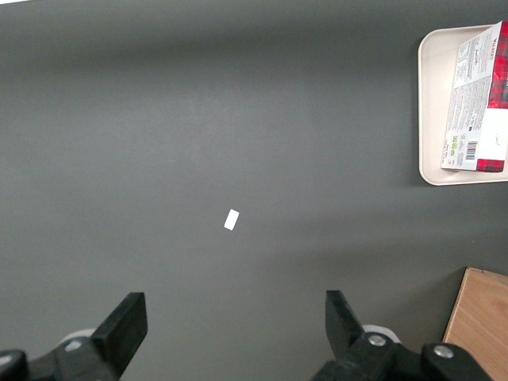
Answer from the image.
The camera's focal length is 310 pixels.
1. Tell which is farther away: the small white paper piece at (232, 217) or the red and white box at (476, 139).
I'd go with the small white paper piece.
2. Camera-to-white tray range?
I'd estimate 0.515 m.
